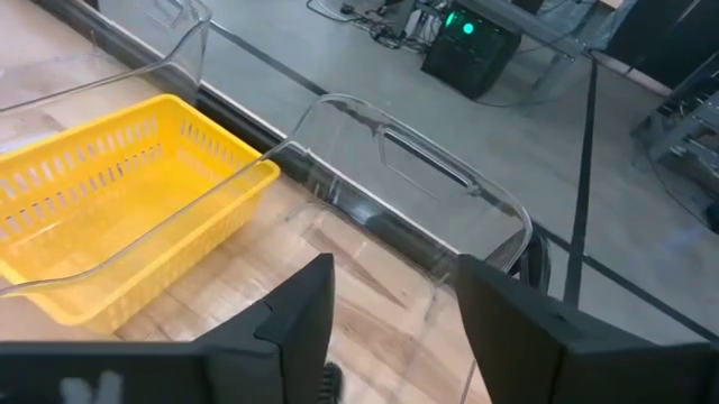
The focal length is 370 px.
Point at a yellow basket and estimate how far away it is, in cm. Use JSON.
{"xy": [114, 212], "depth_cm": 25.6}
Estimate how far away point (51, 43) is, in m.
0.351
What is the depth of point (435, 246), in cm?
30.7
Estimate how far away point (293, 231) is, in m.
0.298
